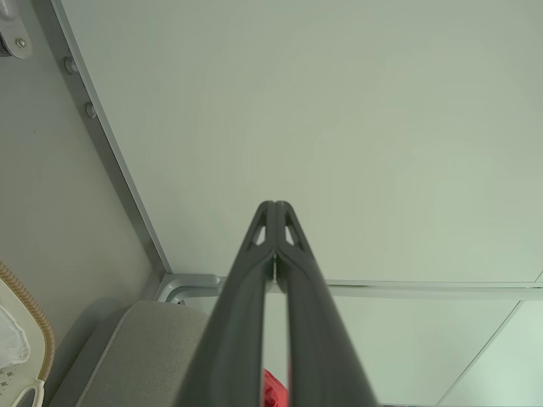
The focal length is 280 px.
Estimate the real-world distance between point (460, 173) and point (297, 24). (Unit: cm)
I get 45.8 centimetres.
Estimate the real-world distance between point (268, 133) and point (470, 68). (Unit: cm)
I get 38.4 centimetres.
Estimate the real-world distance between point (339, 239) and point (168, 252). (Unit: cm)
I get 51.1 centimetres.
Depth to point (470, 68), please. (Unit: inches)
About 18.3 inches from the camera.
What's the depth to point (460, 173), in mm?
It's about 587 millimetres away.
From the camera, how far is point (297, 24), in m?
0.460 metres, roughly.
